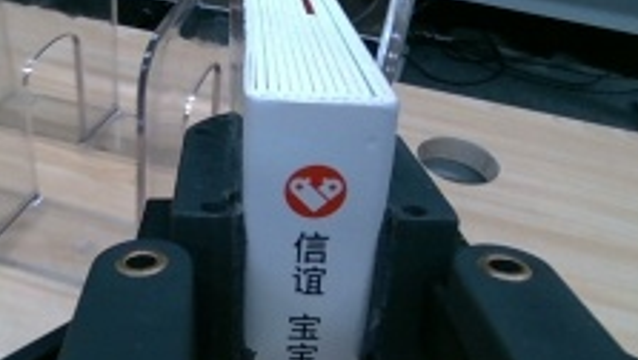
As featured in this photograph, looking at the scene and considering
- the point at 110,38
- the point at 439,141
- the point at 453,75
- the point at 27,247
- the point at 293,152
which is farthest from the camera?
the point at 453,75

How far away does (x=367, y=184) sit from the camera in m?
0.075

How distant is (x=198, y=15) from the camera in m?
0.248

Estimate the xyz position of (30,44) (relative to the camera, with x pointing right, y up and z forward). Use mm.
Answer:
(-133, 63, 270)

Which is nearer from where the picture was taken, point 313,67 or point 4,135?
point 313,67

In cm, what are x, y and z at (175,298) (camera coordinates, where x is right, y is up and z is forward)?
(-1.5, -1.2, 6.4)

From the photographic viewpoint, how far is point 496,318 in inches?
2.62

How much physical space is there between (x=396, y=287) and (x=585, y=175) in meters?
0.360

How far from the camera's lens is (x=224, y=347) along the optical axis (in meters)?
0.082

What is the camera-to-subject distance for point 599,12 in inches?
65.72

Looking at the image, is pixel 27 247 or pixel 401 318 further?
pixel 27 247

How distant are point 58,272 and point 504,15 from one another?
1.962 meters

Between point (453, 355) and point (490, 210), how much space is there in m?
0.298

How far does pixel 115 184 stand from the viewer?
33.5 cm

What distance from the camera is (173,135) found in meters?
0.249

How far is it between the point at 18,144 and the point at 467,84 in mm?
1680

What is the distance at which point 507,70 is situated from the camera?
1.934m

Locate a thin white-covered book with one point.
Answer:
(316, 221)
